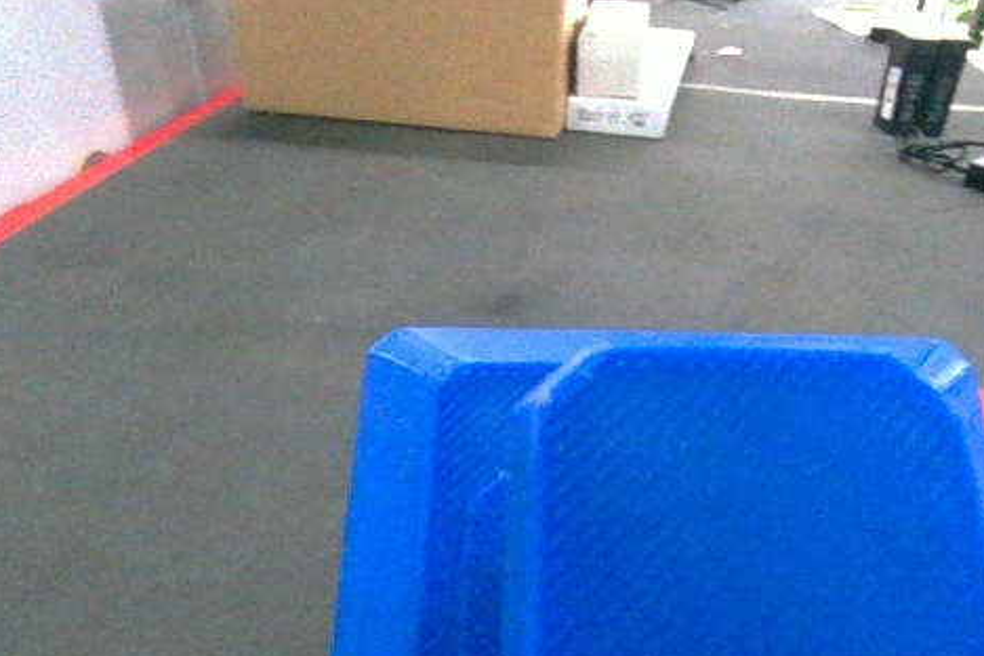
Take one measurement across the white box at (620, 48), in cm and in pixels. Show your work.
Real size ≈ 9.0 cm
Endpoints: (576, 46), (644, 50)
Apparent size = √((644 - 576)² + (50 - 46)²) = 68 px
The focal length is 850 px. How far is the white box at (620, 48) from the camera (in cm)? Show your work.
Distance from the camera = focal length × real size / apparent size = 850 × 9.0 / 68 = 112.5 cm
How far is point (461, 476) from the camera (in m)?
0.071
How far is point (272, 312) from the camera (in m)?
0.752
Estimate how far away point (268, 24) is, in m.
1.116
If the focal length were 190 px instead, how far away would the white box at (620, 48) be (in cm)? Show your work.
Distance from the camera = focal length × real size / apparent size = 190 × 9.0 / 68 = 25.1 cm
